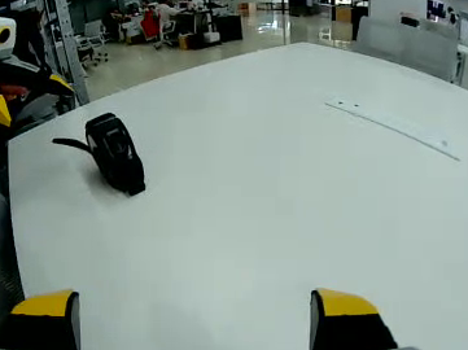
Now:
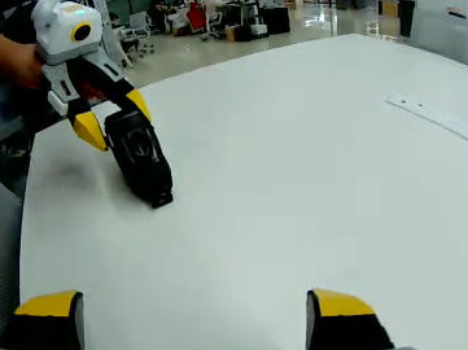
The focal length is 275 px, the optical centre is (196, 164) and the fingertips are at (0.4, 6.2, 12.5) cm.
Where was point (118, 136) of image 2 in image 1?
[99, 137]
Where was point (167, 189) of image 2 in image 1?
[141, 184]
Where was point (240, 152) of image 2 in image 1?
[199, 152]
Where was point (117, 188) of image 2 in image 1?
[94, 184]
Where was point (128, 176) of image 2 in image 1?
[107, 172]
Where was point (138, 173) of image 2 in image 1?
[116, 168]
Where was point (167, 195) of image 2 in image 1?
[141, 189]
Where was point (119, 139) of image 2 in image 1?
[101, 139]
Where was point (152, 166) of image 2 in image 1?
[128, 162]
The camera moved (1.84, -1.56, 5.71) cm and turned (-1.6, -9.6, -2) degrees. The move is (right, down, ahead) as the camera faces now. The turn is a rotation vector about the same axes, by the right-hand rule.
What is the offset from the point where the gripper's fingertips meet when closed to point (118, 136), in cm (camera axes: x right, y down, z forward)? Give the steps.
In image 1: (99, 137)
Lens distortion: too large to triangulate
Depth ~ 26.4 cm
Right of the camera ~ -7.8 cm
Down from the camera ~ -2.8 cm
Offset = (right, down, depth) - fingertips = (-7.8, -2.8, 26.4) - (0.4, 6.2, 12.5) = (-8.2, -9.0, 13.9) cm
Would closing now pinch that exact spot? no
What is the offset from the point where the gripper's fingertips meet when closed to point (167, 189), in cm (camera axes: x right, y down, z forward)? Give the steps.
In image 1: (141, 184)
Lens distortion: small
With the camera's turn undone = (141, 184) rotated by (1.6, 9.6, 2) degrees = (187, 175)
Disparity in x = 187 - 167 = 20 px
Pixels from centre = 187 - 196 = -9 px
Depth = (focal length * move right - pixels from centre * move ahead) / disparity = (275 * 1.84 - (-9) * 5.71) / 20 = (506 - (-51.39)) / 20 = 557.39 / 20 = 27.9 cm
Right of the camera = (x - centre x) * depth / focal length = (167 - 196) * 27.9 / 275 = -2.9 cm
Down from the camera = (y - centre y) * depth / focal length = (189 - 164) * 27.9 / 275 = 2.5 cm
Offset = (right, down, depth) - fingertips = (-2.9, 2.5, 27.9) - (0.4, 6.2, 12.5) = (-3.3, -3.7, 15.4) cm
Would closing now pinch that exact spot? no
